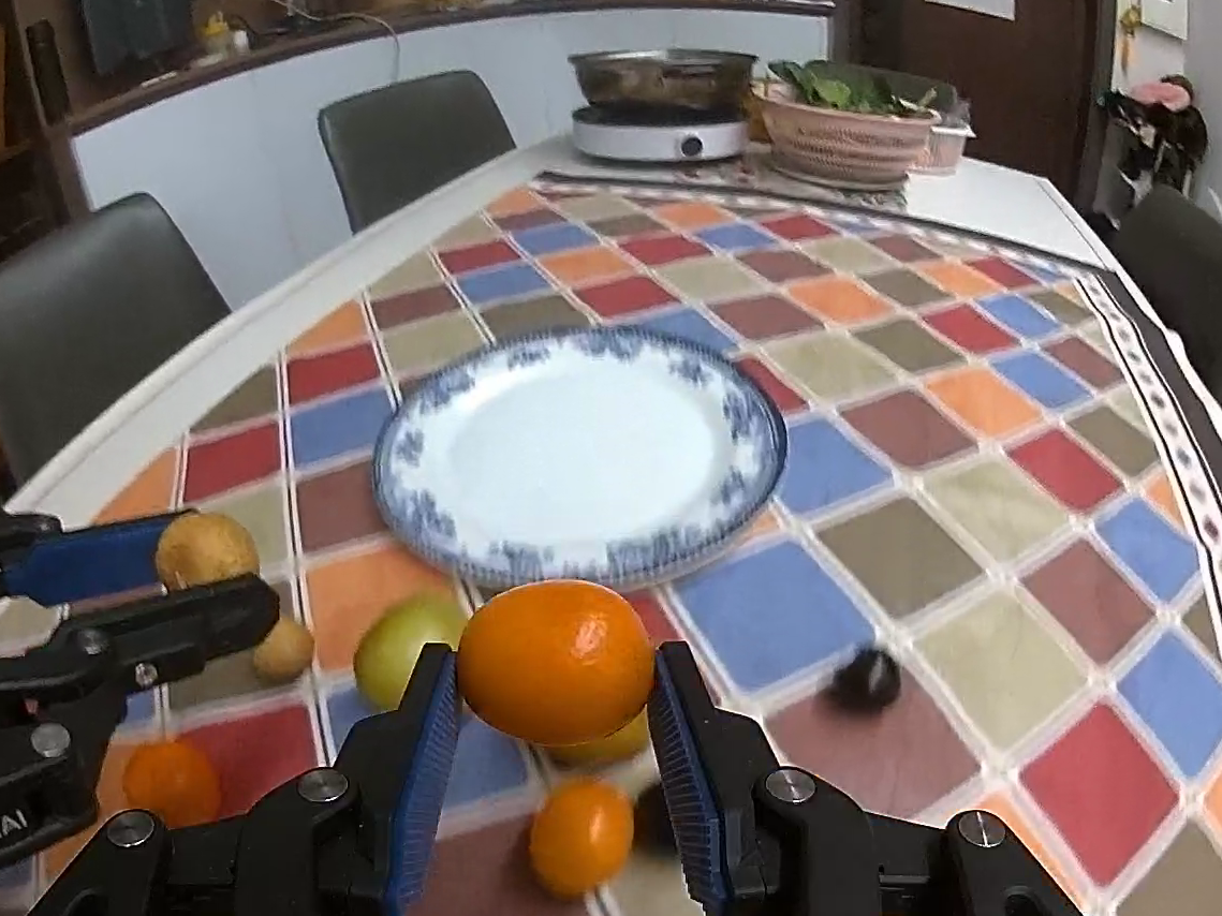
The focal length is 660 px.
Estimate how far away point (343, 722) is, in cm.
24.1
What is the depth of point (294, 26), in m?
1.277
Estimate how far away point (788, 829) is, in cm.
6.8
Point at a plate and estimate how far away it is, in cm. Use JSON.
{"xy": [612, 454], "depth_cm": 34.6}
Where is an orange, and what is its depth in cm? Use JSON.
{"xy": [553, 662], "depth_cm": 10.7}
